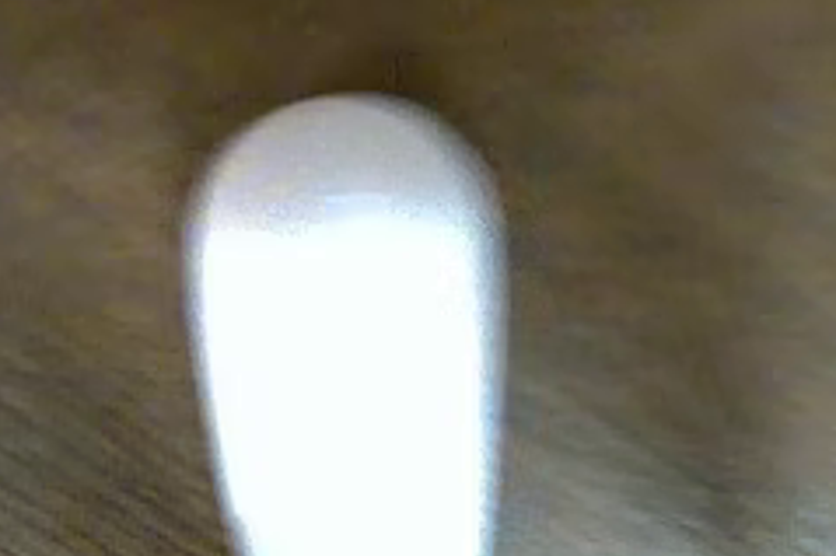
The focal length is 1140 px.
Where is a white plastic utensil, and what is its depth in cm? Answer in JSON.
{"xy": [344, 211], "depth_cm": 8.9}
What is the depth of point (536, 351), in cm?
9.9
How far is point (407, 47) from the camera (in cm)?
8.9
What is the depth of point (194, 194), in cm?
9.0
